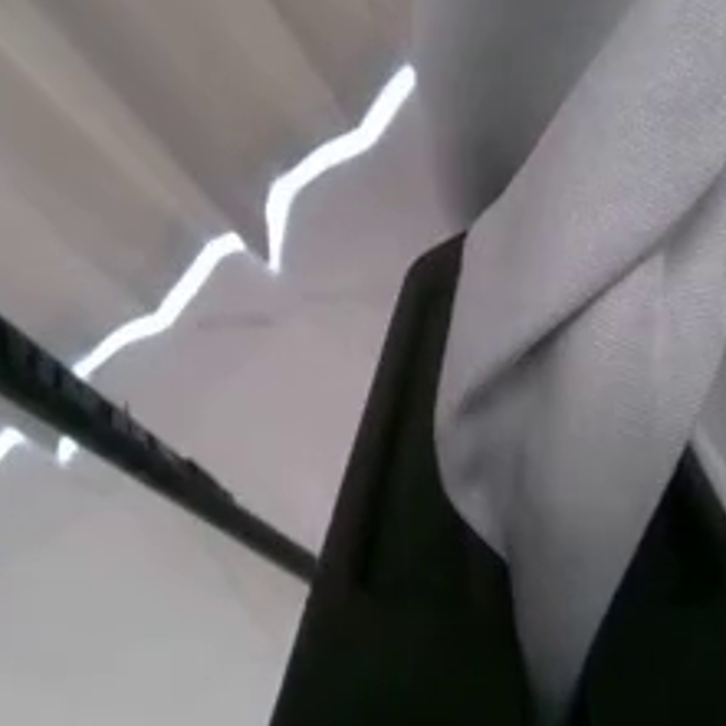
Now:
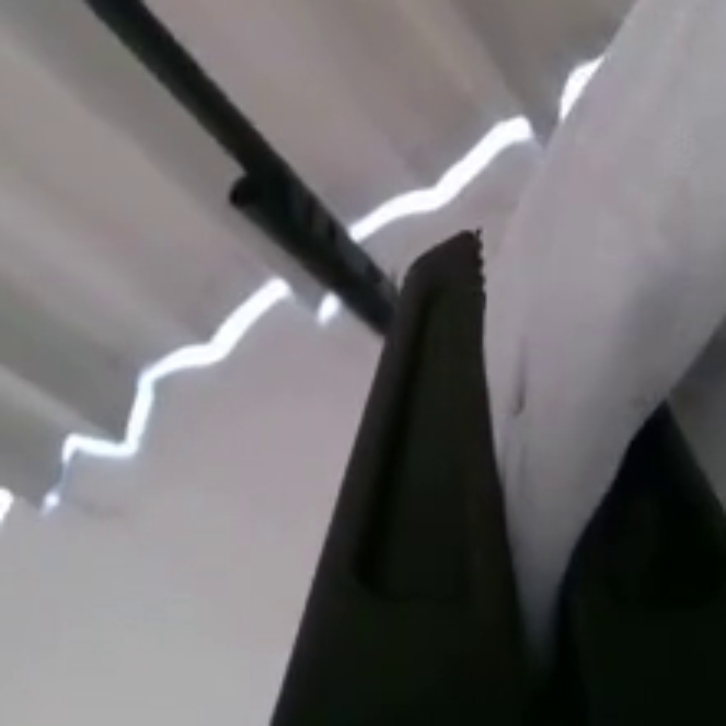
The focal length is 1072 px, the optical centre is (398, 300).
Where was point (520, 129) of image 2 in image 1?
[232, 243]
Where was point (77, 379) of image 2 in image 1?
out of view
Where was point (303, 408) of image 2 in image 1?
[55, 554]
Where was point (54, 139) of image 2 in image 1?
out of view
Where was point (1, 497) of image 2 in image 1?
out of view
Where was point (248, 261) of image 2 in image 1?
out of view
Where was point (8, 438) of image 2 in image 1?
out of view
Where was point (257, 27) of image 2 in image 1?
out of view
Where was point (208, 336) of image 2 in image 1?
out of view
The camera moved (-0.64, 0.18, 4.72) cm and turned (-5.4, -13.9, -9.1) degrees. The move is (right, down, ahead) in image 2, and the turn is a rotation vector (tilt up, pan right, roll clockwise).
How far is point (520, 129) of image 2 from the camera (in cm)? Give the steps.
In image 1: (232, 243)
Lens distortion: small
With the camera's turn undone = (232, 243) rotated by (5.4, 13.9, 9.1) degrees = (512, 137)
Parallax in x = 512 − 520 = -8 px, too small to triangulate
Estimated depth ≈ 156.2 cm
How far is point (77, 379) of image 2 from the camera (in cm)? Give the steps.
In image 1: out of view, so can't triangulate
Estimated depth ≈ 160.4 cm
